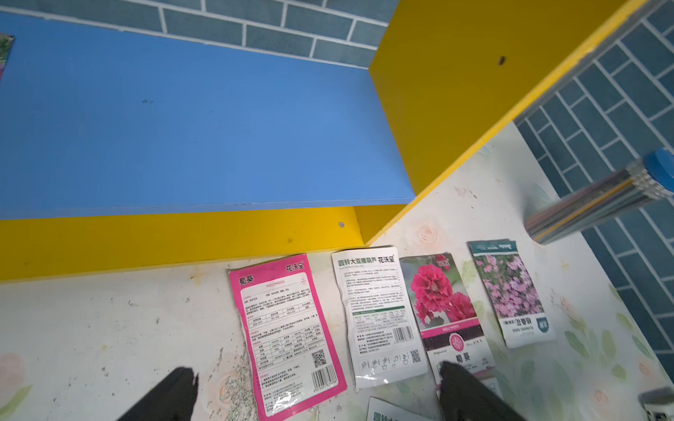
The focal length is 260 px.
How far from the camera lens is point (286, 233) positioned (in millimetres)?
369

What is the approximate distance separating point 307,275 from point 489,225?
0.39m

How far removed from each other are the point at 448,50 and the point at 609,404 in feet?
1.94

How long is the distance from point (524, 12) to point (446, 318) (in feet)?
1.17

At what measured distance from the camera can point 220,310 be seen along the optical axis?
0.993 ft

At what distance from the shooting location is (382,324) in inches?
14.39

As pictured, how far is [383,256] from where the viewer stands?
0.41m

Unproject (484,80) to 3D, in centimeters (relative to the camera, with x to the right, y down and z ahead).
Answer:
(12.0, -9.9, 22.7)

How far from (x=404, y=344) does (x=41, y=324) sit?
1.396 ft

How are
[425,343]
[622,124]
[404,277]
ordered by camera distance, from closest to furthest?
[425,343], [404,277], [622,124]

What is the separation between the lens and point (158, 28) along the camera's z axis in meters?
0.40

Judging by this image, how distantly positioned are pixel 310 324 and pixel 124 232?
0.835 ft

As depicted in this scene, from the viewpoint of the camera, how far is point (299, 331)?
0.32 meters

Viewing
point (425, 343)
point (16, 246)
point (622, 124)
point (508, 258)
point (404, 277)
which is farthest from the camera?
point (622, 124)

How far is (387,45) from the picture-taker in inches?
13.43

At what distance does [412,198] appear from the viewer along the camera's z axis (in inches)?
11.83

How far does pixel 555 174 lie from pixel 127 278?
0.93 metres

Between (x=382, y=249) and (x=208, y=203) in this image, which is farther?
(x=382, y=249)

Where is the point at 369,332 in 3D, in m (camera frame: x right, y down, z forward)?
(0.043, 0.159, 0.354)

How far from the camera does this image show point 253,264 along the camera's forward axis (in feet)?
1.12

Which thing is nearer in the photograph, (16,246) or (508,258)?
(16,246)

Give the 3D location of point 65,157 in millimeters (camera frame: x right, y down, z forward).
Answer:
(-210, -39, 185)

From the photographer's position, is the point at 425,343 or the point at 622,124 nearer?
the point at 425,343
